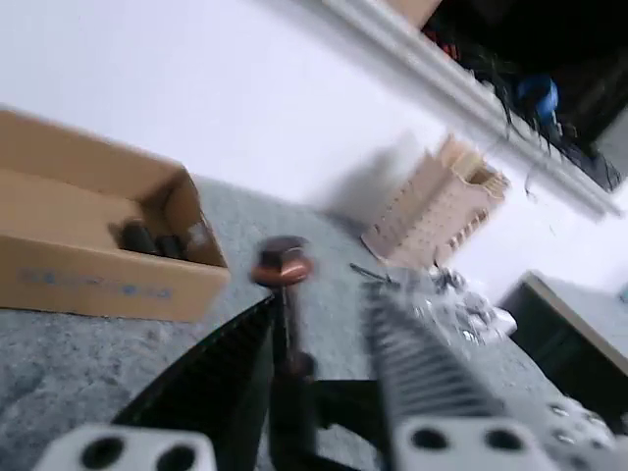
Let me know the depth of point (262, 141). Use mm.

537 millimetres.

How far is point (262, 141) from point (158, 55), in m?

Just about 0.154 metres.

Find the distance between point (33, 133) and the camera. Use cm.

Looks like 33.0 centimetres.

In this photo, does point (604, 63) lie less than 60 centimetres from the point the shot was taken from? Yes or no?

No.

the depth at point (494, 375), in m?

0.522 metres, roughly.

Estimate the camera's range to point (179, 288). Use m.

About 0.289 metres.

